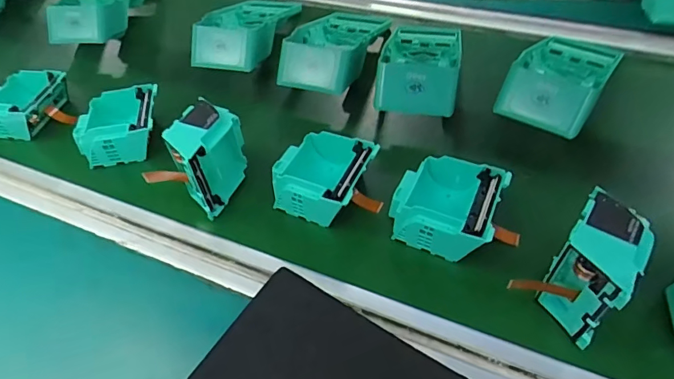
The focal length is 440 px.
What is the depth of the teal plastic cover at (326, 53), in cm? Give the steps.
Edge pixels: (276, 83), (390, 21)
Physical span ≈ 15.4 cm
Span in pixels = √((390 - 276)² + (83 - 21)²) = 130 px
Depth = focal length · physical span / span in pixels = 440 · 15.4 / 130 = 52.1 cm
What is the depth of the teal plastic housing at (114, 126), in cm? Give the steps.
Edge pixels: (73, 128), (152, 128)
Physical span ≈ 8.0 cm
Span in pixels = 152 - 73 = 79 px
Depth = focal length · physical span / span in pixels = 440 · 8.0 / 79 = 44.6 cm
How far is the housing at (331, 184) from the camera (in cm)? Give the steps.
Edge pixels: (337, 134), (294, 216)
Physical span ≈ 8.0 cm
Span in pixels = √((337 - 294)² + (216 - 134)²) = 93 px
Depth = focal length · physical span / span in pixels = 440 · 8.0 / 93 = 37.8 cm
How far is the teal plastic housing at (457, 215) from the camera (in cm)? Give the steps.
Edge pixels: (391, 200), (495, 229)
Physical span ≈ 8.8 cm
Span in pixels = √((495 - 391)² + (229 - 200)²) = 108 px
Depth = focal length · physical span / span in pixels = 440 · 8.8 / 108 = 35.9 cm
